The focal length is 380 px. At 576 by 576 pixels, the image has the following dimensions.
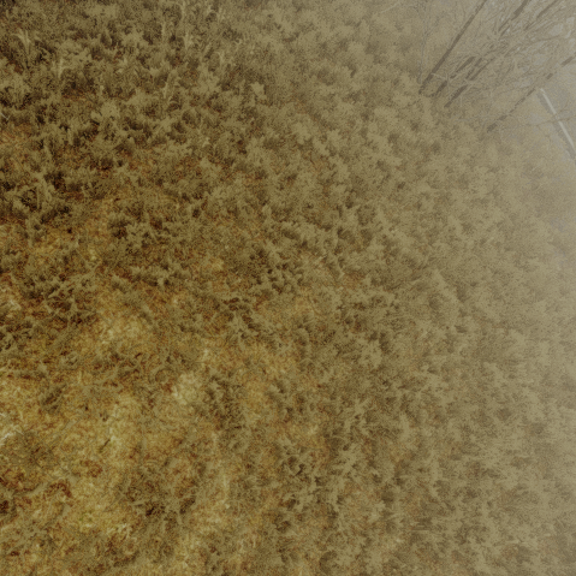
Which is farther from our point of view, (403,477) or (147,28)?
(147,28)

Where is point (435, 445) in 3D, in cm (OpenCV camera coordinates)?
(253, 272, 686)

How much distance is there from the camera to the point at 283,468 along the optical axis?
5449mm

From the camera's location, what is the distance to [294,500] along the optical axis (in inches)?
209

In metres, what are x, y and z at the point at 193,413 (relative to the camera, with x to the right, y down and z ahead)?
(-1.32, 1.72, 5.21)

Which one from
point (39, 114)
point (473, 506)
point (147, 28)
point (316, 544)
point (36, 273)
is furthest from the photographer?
point (147, 28)

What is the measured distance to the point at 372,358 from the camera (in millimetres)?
6266

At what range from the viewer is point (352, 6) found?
34.7ft

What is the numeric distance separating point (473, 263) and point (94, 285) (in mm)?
7306

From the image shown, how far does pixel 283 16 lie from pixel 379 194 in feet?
16.8

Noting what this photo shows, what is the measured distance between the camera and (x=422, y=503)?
20.5ft

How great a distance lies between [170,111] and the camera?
682 cm

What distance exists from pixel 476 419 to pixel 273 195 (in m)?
5.48

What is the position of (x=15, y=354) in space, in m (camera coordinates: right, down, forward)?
(-3.25, 0.79, 4.35)

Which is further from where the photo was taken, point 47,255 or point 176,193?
point 176,193

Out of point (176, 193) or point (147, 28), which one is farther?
point (147, 28)

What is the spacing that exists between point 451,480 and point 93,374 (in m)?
5.55

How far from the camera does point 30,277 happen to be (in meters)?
4.72

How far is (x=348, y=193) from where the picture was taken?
7737 mm

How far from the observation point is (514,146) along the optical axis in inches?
460

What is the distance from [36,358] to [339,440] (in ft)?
14.0

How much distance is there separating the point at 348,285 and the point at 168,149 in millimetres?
3955

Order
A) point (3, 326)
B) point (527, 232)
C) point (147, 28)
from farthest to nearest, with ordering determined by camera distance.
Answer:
point (527, 232), point (147, 28), point (3, 326)
